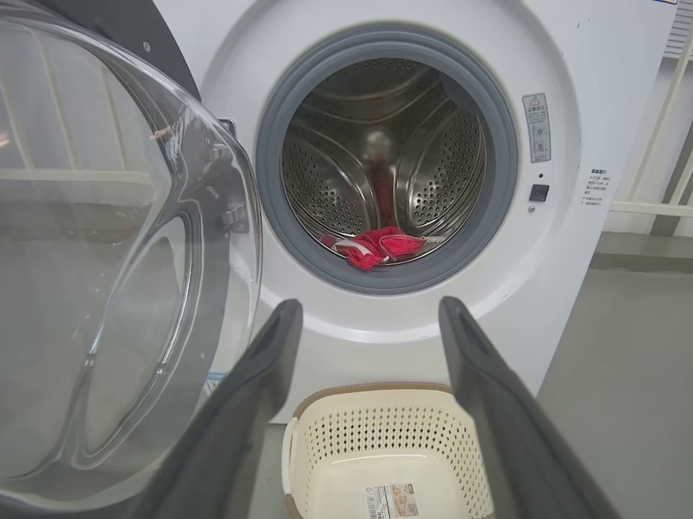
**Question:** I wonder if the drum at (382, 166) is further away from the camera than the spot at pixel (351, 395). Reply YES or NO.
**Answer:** YES.

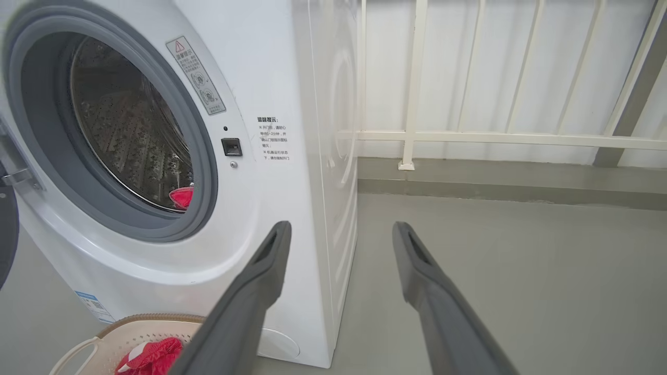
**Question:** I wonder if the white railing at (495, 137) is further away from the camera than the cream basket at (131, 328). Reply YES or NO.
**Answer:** YES.

